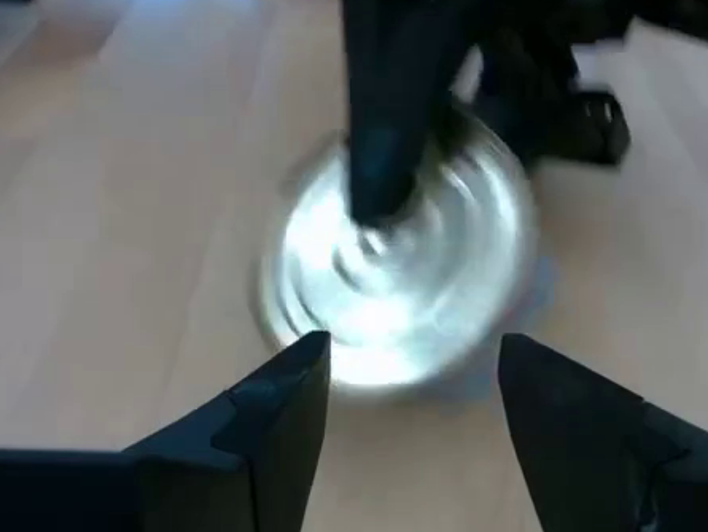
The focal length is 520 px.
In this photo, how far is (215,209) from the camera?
0.687 ft

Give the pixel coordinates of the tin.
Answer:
(401,255)

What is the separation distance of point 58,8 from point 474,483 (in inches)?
13.54

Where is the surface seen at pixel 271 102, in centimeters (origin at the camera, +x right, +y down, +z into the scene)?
(-4.1, -8.1, 25.8)

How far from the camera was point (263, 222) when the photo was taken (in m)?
0.21

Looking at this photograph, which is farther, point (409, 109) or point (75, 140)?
point (75, 140)

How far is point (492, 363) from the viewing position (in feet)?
0.56

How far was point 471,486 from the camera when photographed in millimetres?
145

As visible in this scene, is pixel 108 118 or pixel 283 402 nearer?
pixel 283 402

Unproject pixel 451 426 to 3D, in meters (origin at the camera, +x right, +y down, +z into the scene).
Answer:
(0.030, 0.049, 0.156)

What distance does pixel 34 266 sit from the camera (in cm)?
18.8

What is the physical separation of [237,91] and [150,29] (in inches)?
3.27

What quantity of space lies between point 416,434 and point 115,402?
9.1 cm

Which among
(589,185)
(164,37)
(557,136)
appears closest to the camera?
(557,136)

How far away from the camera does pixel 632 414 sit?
0.224 feet

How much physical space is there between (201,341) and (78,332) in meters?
0.04

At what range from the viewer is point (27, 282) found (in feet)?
0.60

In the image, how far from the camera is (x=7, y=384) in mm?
159
